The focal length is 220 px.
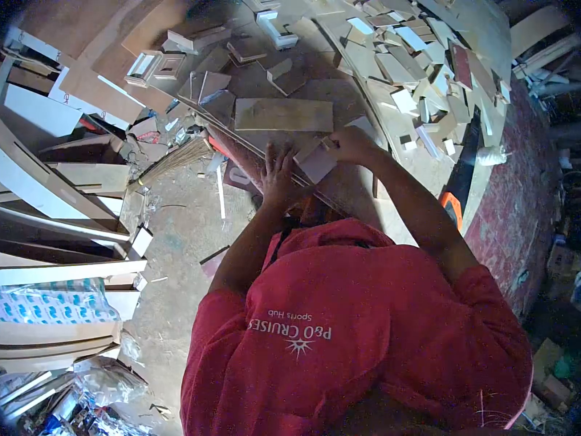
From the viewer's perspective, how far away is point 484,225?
50.33 inches

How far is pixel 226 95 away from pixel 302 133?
0.211m

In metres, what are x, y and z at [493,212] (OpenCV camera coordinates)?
(1.639, -0.061, 1.251)

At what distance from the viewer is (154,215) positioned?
1.216 m

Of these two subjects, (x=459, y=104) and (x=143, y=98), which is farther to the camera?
(x=143, y=98)

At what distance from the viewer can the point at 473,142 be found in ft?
1.809

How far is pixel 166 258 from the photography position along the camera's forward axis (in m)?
1.234

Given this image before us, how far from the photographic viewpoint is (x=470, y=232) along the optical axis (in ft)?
4.217

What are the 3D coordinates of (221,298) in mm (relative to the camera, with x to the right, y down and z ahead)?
(-105, 121, 312)

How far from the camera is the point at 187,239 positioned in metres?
1.237

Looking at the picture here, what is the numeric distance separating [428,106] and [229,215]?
1118mm

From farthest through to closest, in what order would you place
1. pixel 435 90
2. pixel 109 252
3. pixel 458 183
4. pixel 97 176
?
1. pixel 109 252
2. pixel 97 176
3. pixel 458 183
4. pixel 435 90

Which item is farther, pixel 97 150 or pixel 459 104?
pixel 97 150

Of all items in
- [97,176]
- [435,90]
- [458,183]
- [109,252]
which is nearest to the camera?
[435,90]

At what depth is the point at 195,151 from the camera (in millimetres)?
1191

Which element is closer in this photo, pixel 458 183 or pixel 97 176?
pixel 458 183

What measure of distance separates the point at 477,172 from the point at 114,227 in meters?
1.877

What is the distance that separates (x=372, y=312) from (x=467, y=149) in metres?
0.701

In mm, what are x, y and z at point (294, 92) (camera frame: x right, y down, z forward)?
(10, -312, 492)

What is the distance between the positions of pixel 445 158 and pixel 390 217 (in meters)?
0.273

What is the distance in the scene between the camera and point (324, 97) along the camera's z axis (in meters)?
0.508

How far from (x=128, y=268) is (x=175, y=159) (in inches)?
31.49

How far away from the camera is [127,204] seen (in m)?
1.175
